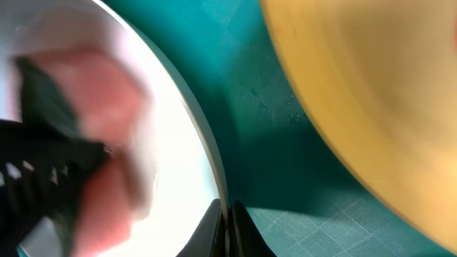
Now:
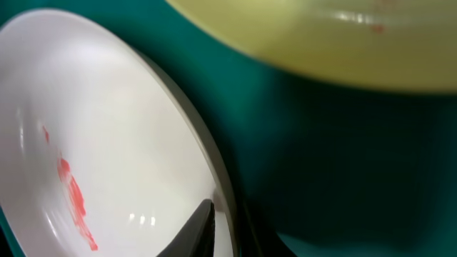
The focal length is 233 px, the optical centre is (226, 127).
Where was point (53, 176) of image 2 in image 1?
hidden
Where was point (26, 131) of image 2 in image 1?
hidden
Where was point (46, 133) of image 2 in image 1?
hidden
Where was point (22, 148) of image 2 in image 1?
hidden
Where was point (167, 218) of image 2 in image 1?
out of view
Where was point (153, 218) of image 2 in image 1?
out of view
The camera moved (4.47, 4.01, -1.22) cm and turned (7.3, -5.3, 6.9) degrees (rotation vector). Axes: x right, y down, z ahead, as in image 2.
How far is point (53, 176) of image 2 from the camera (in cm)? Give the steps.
Same point in image 1: hidden, so can't triangulate
Depth ≈ 15.6 cm
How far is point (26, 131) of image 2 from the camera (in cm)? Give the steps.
Same point in image 1: hidden, so can't triangulate
Depth ≈ 15.8 cm
